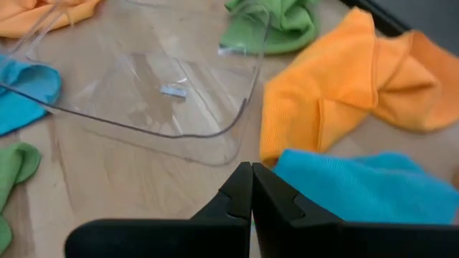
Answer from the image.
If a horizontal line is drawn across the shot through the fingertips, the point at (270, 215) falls below it.
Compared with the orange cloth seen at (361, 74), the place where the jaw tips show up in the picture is lower.
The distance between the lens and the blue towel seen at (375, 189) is 17.8 centimeters.
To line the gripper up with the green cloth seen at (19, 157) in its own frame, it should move 26.8 centimeters to the left and 7.4 centimeters down.
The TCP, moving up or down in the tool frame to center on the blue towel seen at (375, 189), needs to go 5.0 centimeters down.
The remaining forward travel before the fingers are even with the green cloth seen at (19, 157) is 15.5 centimeters.
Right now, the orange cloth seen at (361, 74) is 24.9 centimeters from the gripper tips.
